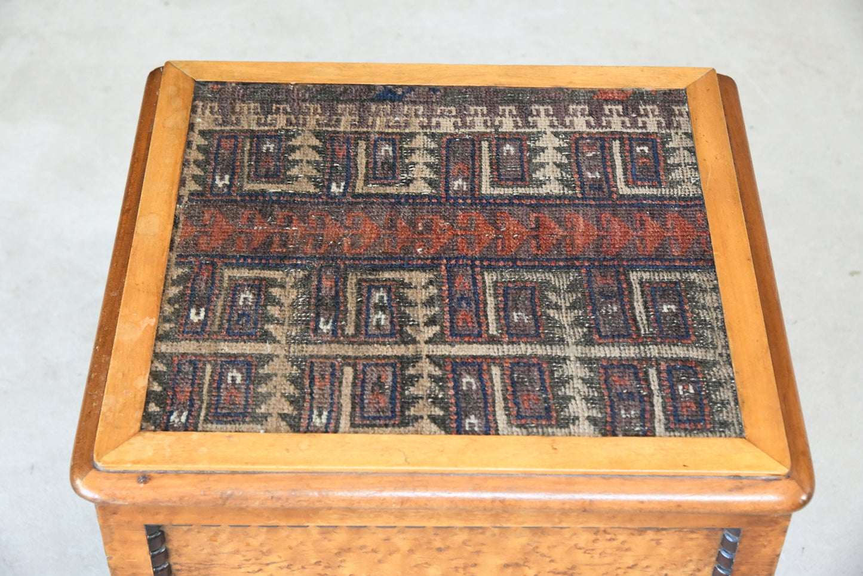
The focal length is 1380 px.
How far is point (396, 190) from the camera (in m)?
1.115
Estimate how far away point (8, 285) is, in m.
1.379
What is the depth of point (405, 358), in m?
1.020
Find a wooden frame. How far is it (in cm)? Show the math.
Position in the image: (403, 456)
Opposite edges: (98, 347), (786, 362)
Size in the image = √((786 - 98)² + (362 - 347)²) = 688 px
Actual size ≈ 49.0 cm
Distance from the camera = focal length · actual size / size in the image = 1380 · 49.0 / 688 = 98.3 cm
